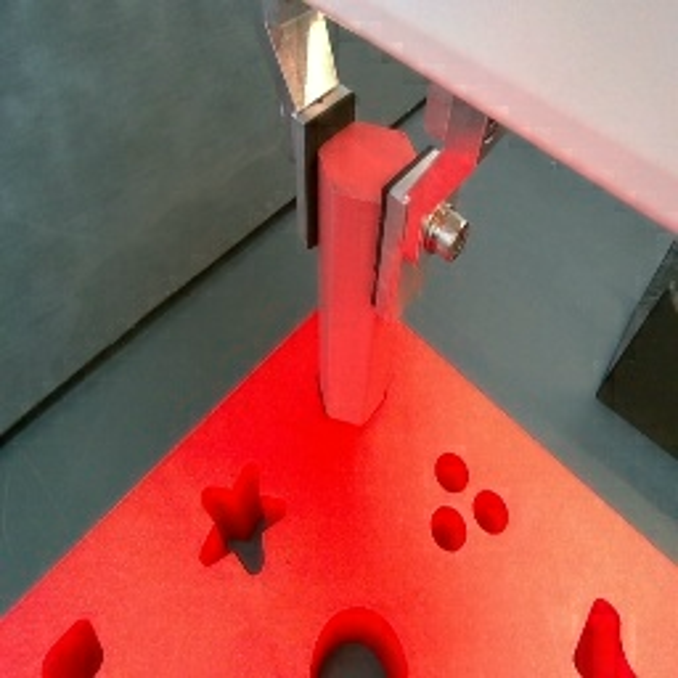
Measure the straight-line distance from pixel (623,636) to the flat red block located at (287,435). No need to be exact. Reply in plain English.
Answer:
Approximately 0.15 metres.
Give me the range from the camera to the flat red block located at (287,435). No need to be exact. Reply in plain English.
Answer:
Its depth is about 0.20 metres.
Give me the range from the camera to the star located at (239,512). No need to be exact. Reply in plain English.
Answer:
Roughly 0.19 metres from the viewpoint.
